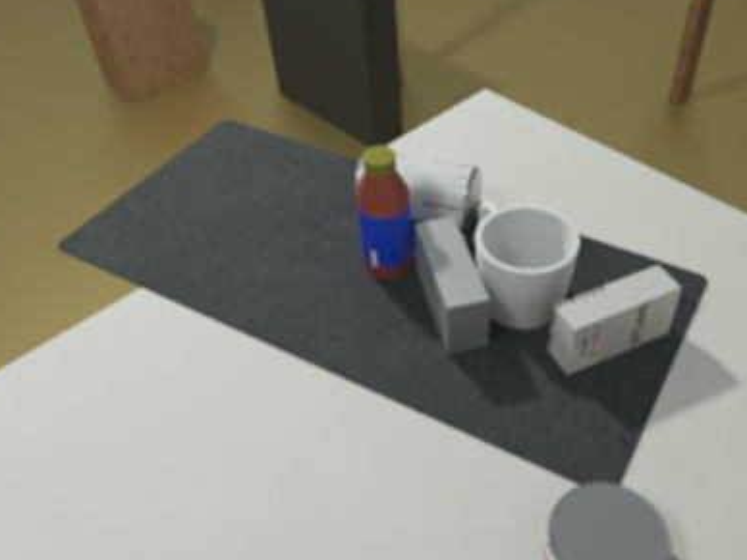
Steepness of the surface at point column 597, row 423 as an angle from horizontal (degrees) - 0 degrees
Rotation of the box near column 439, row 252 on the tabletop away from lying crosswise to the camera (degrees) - 78 degrees
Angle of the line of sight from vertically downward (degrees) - 46 degrees
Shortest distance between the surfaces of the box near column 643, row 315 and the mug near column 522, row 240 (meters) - 0.02 m
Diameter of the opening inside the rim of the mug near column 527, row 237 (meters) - 0.08 m
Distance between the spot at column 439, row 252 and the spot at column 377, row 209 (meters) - 0.07 m
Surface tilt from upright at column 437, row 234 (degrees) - 90 degrees
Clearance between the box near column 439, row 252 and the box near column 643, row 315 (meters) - 0.05 m
